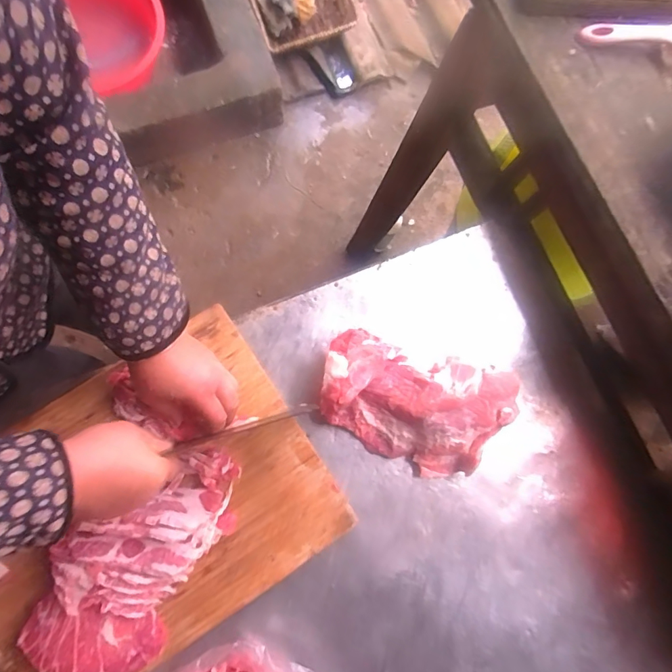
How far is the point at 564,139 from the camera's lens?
1.734 ft

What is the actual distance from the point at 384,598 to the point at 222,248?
1006mm

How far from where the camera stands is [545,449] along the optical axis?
1.906 feet

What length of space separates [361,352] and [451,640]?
1.091ft

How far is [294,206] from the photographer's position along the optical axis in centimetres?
129.5

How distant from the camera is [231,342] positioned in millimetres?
525

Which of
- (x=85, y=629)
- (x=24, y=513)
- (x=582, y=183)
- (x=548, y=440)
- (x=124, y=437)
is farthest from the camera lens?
(x=548, y=440)

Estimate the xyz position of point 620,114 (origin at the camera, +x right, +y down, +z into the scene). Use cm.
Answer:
(31.1, -24.6, 53.5)

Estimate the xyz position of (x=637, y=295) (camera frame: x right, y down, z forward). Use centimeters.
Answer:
(31.5, -4.4, 51.8)

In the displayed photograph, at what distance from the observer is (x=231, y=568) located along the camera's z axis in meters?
0.484

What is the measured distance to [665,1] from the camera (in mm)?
545

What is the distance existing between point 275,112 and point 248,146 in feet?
0.425

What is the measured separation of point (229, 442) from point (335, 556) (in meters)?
0.177

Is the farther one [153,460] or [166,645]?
[166,645]

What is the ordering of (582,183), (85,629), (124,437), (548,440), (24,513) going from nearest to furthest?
1. (24,513)
2. (124,437)
3. (85,629)
4. (582,183)
5. (548,440)

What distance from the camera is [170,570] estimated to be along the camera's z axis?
44.4 centimetres

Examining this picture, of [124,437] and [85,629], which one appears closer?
[124,437]

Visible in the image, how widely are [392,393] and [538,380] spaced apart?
0.665 ft

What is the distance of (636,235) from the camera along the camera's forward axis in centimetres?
50.5

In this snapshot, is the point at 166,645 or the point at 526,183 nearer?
the point at 166,645

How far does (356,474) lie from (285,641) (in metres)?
0.201

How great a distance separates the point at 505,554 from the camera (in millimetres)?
555

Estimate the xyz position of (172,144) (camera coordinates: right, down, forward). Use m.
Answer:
(-0.482, -0.562, 1.260)
